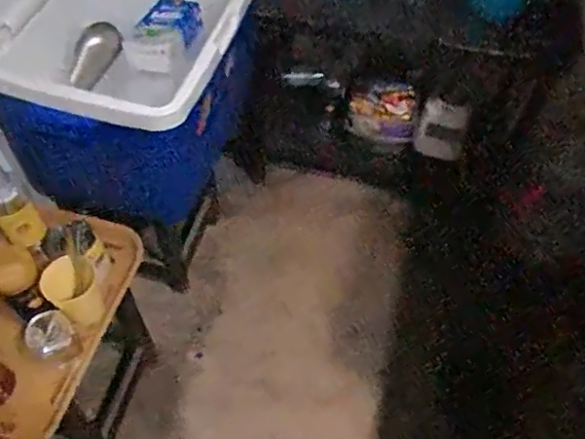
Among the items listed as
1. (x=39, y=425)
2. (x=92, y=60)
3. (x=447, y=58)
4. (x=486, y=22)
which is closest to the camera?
(x=39, y=425)

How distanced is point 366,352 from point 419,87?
2.403ft

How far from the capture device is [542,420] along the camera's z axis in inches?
34.47

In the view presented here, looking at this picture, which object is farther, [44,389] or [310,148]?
[310,148]

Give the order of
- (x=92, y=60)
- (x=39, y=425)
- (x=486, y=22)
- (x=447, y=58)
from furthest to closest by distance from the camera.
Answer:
(x=447, y=58) → (x=486, y=22) → (x=92, y=60) → (x=39, y=425)

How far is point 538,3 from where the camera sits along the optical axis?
53.63 inches

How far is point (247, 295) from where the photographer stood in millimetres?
1534

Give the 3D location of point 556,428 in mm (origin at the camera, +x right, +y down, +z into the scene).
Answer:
(406, 322, 860)

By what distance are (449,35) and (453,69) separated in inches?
3.77

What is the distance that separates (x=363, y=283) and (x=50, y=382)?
32.63 inches

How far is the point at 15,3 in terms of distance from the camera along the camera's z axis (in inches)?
47.31

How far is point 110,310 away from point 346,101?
34.15 inches

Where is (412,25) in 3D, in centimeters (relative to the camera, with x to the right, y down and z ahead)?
(30.9, -50.0, 143.9)

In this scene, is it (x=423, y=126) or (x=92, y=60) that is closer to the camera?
(x=92, y=60)

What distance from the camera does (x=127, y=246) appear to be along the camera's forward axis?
1101 millimetres

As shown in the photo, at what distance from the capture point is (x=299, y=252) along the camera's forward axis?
4.980ft

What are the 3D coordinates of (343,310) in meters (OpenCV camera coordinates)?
(0.134, 0.241, 1.484)

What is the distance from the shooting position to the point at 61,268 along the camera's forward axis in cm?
95.2

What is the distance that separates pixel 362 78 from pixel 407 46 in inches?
5.61

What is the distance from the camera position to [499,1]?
1.318m

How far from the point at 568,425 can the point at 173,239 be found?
99.1cm

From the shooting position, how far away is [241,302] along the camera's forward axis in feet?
5.034

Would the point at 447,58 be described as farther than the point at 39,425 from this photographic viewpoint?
Yes
